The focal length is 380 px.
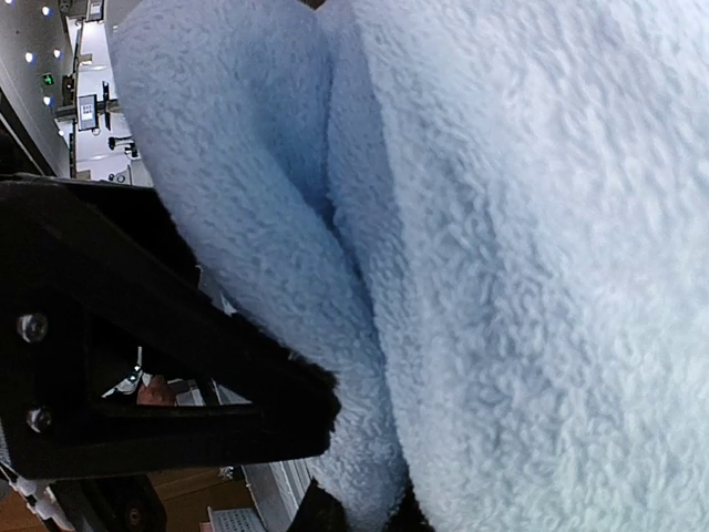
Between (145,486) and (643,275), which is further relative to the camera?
(145,486)

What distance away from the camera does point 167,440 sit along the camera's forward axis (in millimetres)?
64

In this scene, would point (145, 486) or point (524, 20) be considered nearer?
point (524, 20)

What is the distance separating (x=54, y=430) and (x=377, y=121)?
94 mm

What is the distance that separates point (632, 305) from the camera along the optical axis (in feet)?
0.139

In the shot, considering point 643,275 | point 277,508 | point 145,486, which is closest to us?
point 643,275

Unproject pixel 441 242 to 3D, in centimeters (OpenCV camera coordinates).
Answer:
(1.3, -0.4, 6.1)

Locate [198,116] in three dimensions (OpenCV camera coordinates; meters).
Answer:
(-0.032, -0.029, 0.066)

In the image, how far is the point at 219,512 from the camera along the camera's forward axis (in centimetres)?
65.9

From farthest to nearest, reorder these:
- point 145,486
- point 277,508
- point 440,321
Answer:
point 277,508 > point 145,486 > point 440,321

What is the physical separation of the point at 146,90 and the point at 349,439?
84 mm

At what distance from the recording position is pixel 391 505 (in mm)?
68

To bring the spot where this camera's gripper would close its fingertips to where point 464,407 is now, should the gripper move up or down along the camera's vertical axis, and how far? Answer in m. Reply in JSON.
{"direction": "up", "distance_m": 0.030}

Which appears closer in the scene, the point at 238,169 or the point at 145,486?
the point at 238,169

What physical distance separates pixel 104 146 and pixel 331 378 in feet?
12.347

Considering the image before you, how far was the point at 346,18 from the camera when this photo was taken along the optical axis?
7.3 cm

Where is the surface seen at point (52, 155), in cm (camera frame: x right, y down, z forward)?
(-270.5, -94.9, 243.7)

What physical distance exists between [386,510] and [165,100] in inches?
3.79

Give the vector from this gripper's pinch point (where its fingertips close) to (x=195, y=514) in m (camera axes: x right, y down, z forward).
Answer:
(-0.983, 1.441, 1.652)

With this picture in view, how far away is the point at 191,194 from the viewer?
6.4 cm

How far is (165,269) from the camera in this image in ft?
0.204

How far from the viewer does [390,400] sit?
0.232 feet

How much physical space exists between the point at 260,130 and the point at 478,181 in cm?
4.4

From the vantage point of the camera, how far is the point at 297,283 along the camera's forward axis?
0.066 meters

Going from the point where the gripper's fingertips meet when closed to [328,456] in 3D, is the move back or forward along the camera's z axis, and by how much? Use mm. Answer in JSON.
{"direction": "back", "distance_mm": 20}

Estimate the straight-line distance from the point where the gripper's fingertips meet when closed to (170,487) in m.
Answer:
2.581

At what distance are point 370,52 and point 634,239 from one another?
56mm
